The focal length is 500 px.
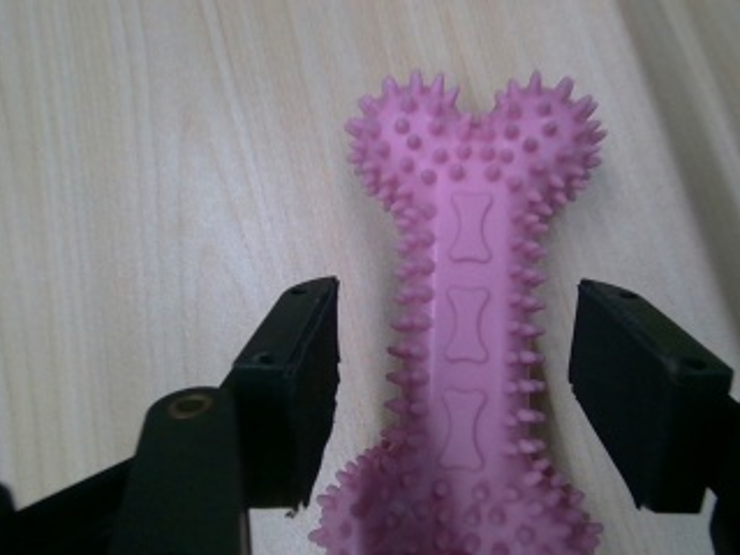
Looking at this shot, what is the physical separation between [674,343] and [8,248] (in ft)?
0.568

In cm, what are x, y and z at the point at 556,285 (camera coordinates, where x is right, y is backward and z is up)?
(4.9, -12.8, -0.2)

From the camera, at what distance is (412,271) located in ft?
0.294

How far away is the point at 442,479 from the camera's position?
8.0 centimetres

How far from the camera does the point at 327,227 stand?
14.0 centimetres

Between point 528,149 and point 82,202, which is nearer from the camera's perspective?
point 528,149

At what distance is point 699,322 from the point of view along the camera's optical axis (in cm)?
12.1

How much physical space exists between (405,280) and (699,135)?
9.9 cm

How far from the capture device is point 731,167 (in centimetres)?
12.6

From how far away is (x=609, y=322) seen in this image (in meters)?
0.081

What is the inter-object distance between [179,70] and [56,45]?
0.043 metres

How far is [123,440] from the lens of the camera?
13.9 cm

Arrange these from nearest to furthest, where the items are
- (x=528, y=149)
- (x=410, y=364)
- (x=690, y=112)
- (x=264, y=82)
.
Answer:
(x=410, y=364) → (x=528, y=149) → (x=690, y=112) → (x=264, y=82)

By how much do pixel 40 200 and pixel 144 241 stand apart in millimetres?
36

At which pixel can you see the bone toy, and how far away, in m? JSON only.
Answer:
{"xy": [472, 313], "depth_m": 0.088}

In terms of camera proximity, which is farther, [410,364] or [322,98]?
[322,98]

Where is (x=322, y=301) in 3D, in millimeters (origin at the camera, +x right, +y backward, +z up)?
(-8, -88, -4)

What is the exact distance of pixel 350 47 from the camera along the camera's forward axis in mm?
149
